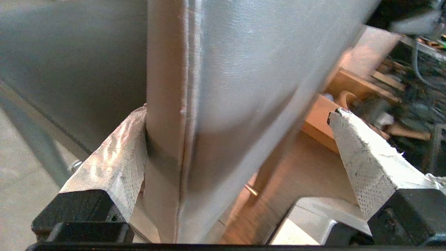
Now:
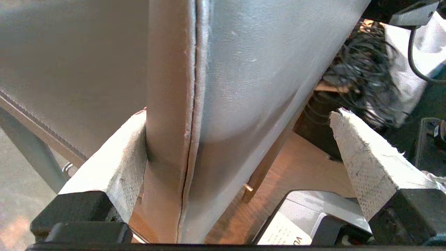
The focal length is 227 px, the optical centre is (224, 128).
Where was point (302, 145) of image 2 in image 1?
hidden
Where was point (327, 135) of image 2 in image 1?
hidden
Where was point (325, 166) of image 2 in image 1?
hidden
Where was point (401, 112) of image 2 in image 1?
out of view
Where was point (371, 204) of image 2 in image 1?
on the gripper
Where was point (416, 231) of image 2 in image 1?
on the gripper
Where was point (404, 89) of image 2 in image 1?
out of view
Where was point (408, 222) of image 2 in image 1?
on the gripper
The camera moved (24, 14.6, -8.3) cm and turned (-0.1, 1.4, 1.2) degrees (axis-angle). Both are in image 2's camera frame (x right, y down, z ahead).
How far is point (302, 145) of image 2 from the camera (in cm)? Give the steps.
Same point in image 1: hidden, so can't triangulate
Depth by eye ≈ 107.7 cm
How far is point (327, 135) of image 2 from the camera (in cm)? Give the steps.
Same point in image 1: hidden, so can't triangulate
Depth by eye ≈ 93.9 cm
